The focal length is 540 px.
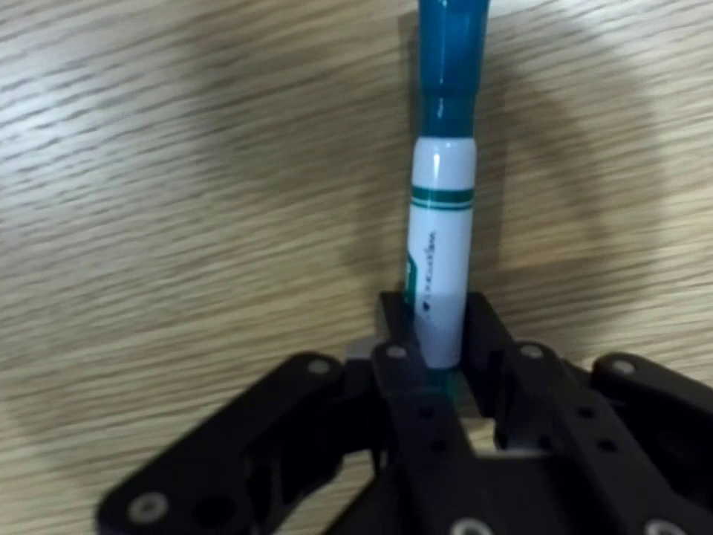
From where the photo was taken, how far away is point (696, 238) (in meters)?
0.172

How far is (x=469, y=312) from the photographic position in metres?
0.157

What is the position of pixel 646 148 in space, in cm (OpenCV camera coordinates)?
(8.4, -3.5, 16.4)

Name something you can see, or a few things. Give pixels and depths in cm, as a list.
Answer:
- marker (442, 194): 14.6 cm

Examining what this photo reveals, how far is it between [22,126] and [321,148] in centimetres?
9.2

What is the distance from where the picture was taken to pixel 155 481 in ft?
0.280

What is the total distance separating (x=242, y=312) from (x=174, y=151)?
2.24 inches

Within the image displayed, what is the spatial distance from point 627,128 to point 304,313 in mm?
113

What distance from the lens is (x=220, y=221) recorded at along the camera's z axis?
173 millimetres

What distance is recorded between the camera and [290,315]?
0.183 m

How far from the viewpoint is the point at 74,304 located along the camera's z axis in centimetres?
18.3

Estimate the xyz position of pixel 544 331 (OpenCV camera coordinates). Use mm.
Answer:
(62, 21, 184)

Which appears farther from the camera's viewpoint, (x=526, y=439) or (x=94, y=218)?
(x=94, y=218)

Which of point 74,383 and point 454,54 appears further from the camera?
point 74,383

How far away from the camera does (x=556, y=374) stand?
4.71 inches

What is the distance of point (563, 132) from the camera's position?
163 mm

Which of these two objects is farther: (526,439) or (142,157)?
(142,157)

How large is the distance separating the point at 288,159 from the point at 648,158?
0.106 meters
